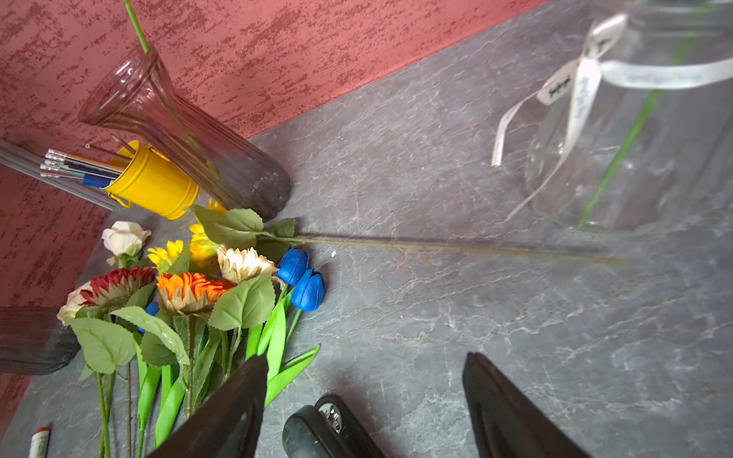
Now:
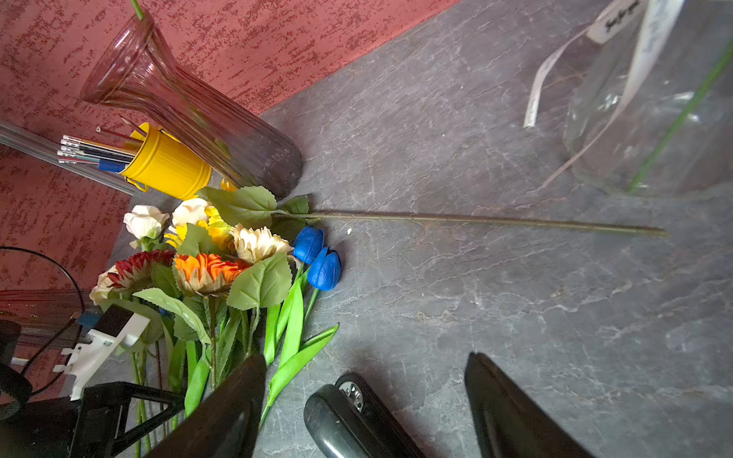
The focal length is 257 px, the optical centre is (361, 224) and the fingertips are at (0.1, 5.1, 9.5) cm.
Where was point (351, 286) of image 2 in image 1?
[333, 307]
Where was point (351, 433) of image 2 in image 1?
[329, 453]
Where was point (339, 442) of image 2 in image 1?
out of view
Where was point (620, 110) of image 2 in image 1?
[564, 159]
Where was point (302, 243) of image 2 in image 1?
[287, 264]
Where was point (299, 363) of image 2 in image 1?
[279, 385]
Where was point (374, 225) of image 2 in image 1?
[357, 249]
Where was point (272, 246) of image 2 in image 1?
[257, 267]
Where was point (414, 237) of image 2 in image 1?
[394, 262]
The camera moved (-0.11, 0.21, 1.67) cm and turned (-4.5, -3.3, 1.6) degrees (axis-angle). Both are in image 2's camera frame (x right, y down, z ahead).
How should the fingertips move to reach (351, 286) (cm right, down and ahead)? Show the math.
Match in image 1: (333, 307)
Lens distortion: small
With the camera's turn undone = (333, 307) rotated by (4.5, 3.3, -1.6) degrees = (350, 285)
Shift in x = 350 - 351 = -1 px, too small to triangulate
Depth: about 28.4 cm
Right of the camera: about -1.1 cm
Down from the camera: about 6.4 cm
Offset = (right, down, depth) - fingertips = (-1.1, 6.4, 28.4) - (0.1, 5.1, 9.5) = (-1.2, 1.3, 18.9) cm
Between the fingers? no
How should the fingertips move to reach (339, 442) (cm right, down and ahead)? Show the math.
Match in image 1: out of view, so can't triangulate
Depth: about 17.9 cm
Right of the camera: about -1.5 cm
Down from the camera: about 14.2 cm
Offset = (right, down, depth) - fingertips = (-1.5, 14.2, 17.9) - (0.1, 5.1, 9.5) = (-1.6, 9.1, 8.4) cm
Between the fingers? no
